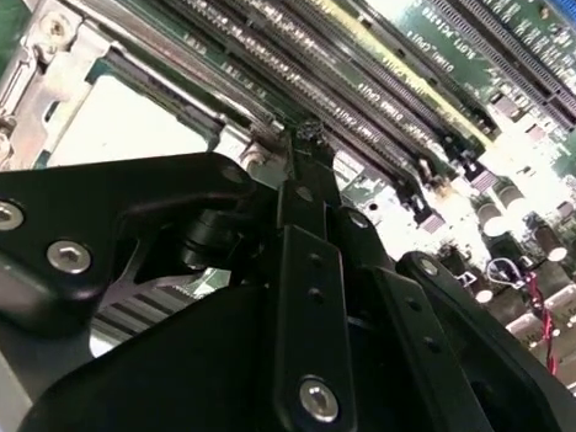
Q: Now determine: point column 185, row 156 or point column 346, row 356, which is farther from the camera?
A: point column 185, row 156
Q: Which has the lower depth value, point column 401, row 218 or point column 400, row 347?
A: point column 400, row 347
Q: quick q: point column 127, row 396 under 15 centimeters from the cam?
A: Yes.
